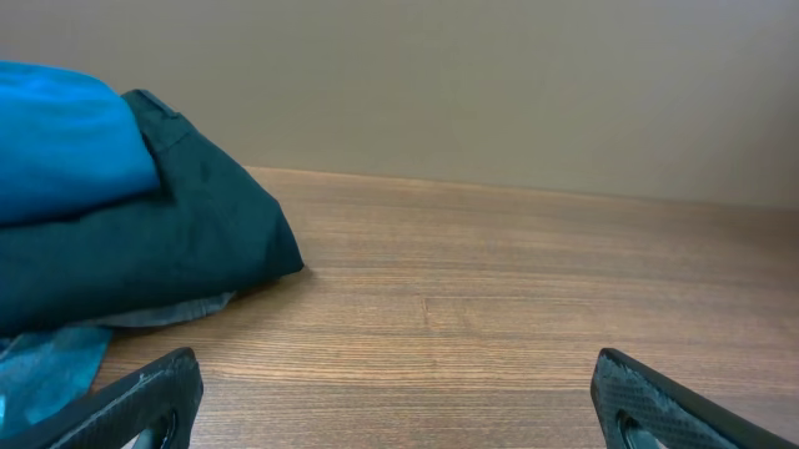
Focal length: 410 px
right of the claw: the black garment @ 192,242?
No.
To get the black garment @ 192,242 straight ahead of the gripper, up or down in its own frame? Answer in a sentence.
The gripper should go down.
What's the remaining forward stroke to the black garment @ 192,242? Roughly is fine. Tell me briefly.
Looks like 19 cm.
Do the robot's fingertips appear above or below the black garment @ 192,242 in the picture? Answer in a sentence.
In the picture, the robot's fingertips are below the black garment @ 192,242.
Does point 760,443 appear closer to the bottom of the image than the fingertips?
Yes.
